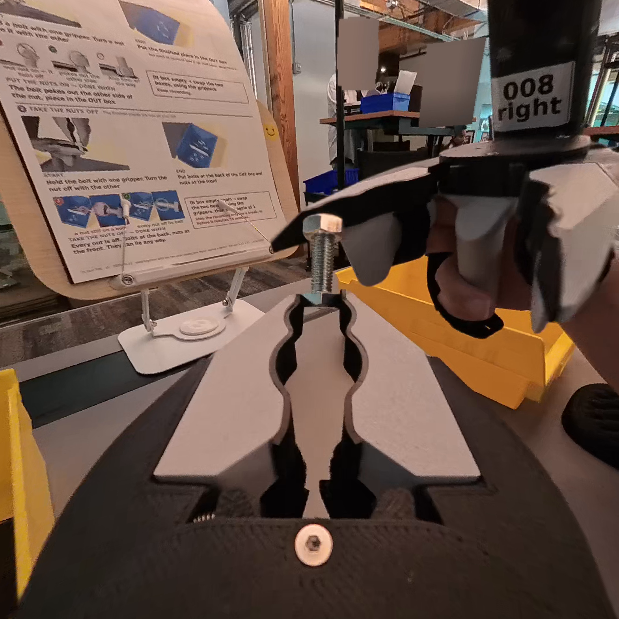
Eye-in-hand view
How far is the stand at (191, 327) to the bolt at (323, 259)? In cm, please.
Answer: 45 cm
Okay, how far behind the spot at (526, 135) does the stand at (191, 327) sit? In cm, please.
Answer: 35 cm
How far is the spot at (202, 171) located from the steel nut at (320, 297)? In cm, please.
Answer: 38 cm
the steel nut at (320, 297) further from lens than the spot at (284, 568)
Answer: yep
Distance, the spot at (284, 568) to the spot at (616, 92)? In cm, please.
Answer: 691 cm
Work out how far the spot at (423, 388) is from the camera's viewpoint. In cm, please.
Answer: 8 cm
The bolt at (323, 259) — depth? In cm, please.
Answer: 13 cm
